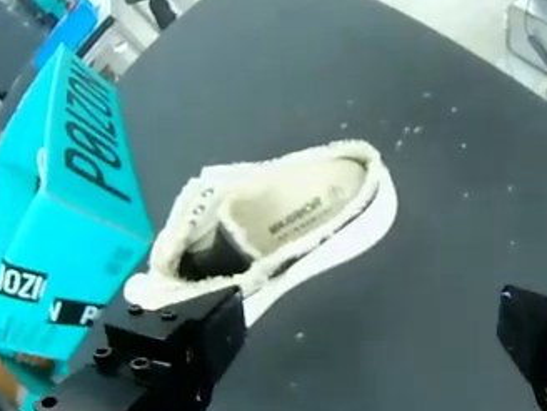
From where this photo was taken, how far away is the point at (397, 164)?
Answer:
280 mm
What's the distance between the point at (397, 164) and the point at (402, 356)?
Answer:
156 mm
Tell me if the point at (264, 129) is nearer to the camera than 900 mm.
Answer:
yep
